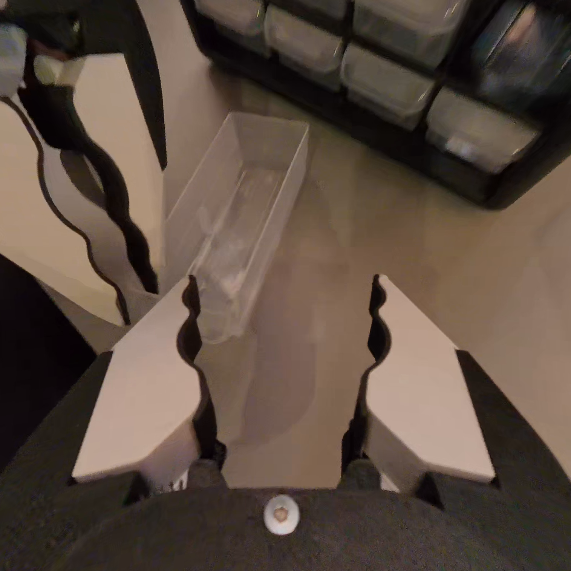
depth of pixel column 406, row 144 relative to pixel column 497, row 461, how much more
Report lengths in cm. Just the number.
15
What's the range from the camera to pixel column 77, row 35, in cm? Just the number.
10
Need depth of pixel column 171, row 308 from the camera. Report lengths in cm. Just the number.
10
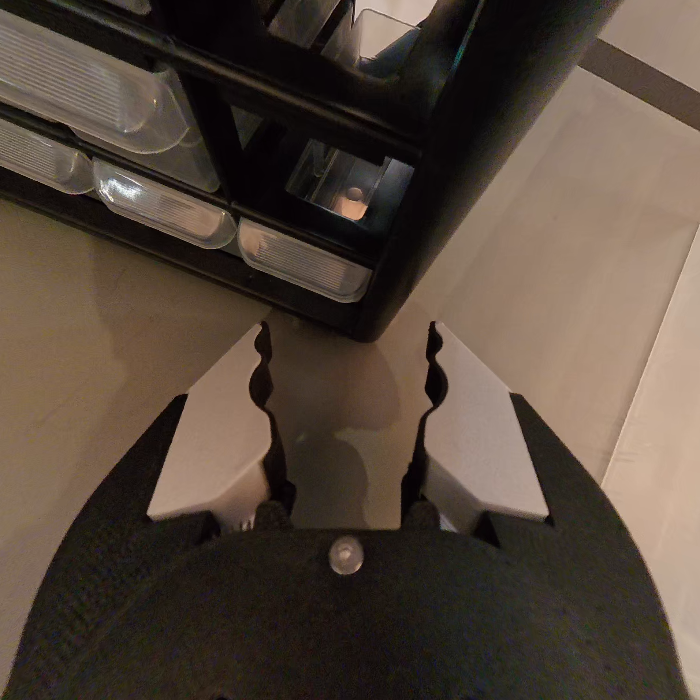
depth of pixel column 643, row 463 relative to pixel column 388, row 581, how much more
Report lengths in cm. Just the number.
12
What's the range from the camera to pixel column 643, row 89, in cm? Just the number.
25
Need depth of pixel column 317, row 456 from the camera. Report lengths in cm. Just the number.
15
